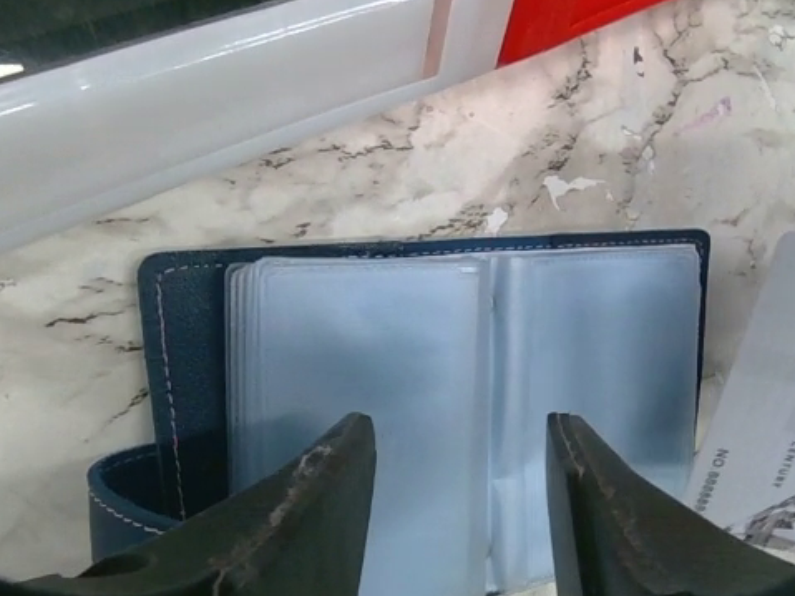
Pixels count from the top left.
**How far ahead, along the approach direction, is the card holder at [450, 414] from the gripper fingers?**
2.2 centimeters

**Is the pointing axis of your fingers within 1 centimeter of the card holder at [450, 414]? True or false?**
false

